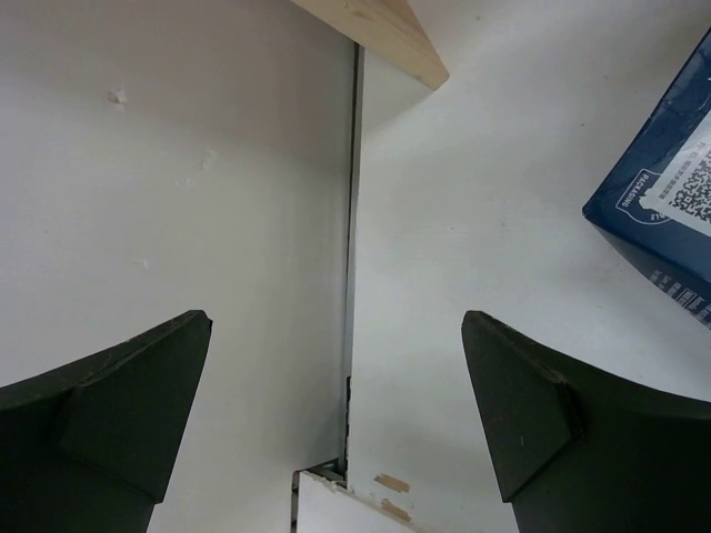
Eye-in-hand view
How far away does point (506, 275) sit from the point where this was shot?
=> approximately 25.8 centimeters
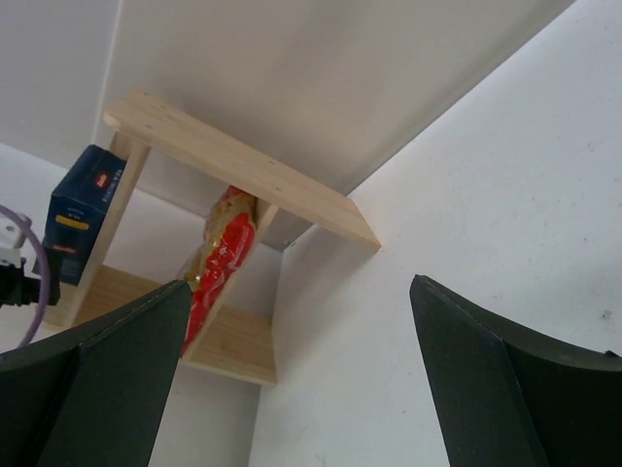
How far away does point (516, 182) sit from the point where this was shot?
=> approximately 48.0 centimeters
